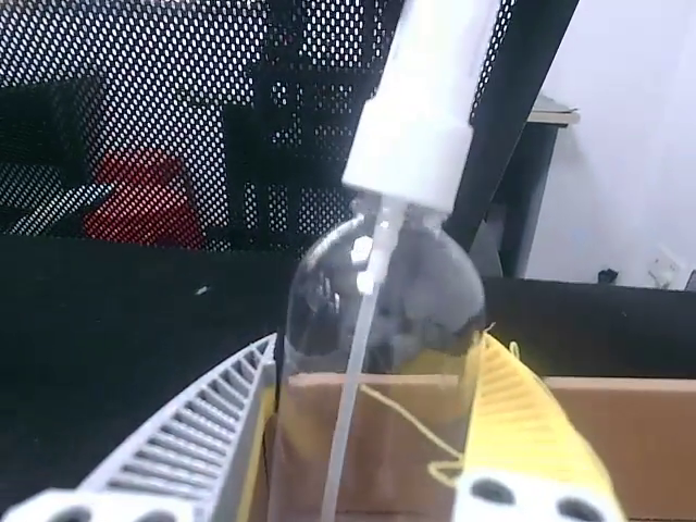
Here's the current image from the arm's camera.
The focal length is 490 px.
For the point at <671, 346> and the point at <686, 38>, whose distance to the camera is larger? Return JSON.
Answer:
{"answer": "point at <686, 38>"}
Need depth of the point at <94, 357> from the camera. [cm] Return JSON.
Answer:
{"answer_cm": 23}
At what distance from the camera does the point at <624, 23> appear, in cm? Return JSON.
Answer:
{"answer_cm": 124}
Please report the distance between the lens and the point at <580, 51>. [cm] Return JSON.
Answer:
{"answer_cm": 132}
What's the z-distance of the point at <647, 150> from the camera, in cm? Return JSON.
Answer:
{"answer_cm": 128}
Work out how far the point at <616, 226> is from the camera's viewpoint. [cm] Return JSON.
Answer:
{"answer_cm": 137}
